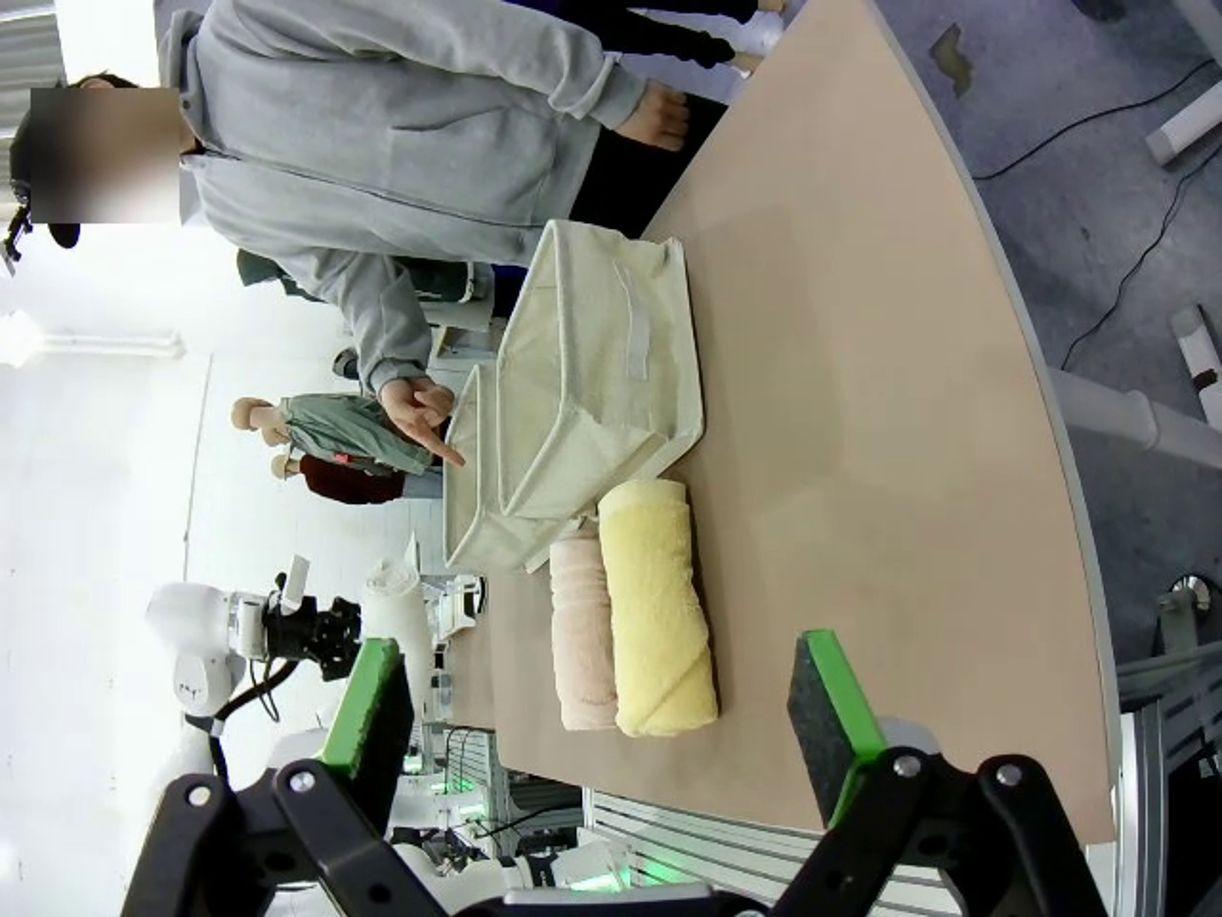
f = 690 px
Lengthwise, the yellow towel located at column 663, row 663 comes in at around 20.9 centimetres.
In reality, the yellow towel located at column 663, row 663 is 7.5 centimetres wide.
